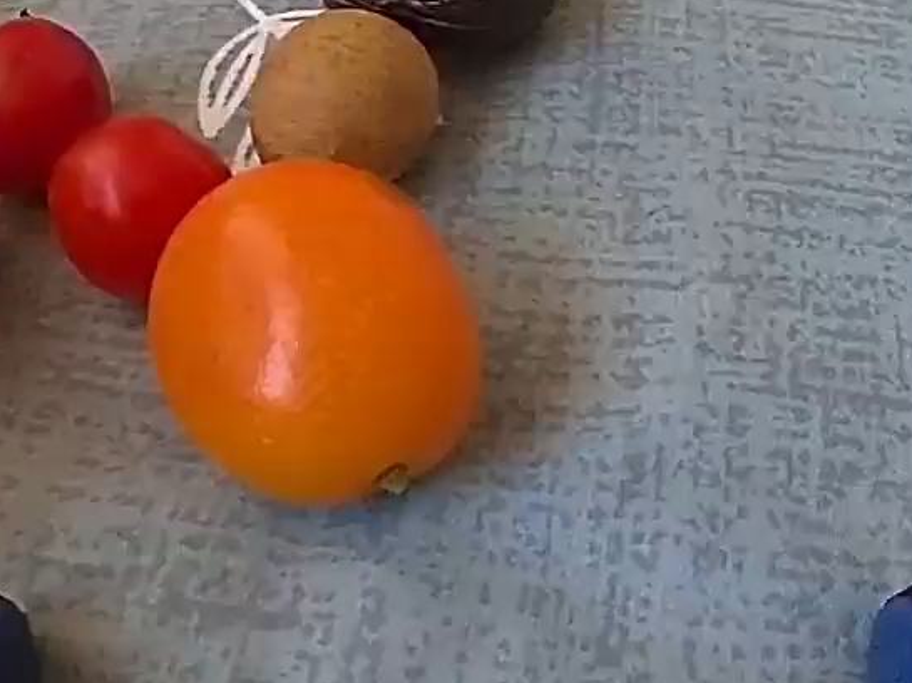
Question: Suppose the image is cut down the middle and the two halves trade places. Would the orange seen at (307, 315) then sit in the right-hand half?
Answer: yes

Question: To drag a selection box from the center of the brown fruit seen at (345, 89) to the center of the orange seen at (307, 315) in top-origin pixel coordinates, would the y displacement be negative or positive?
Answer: positive

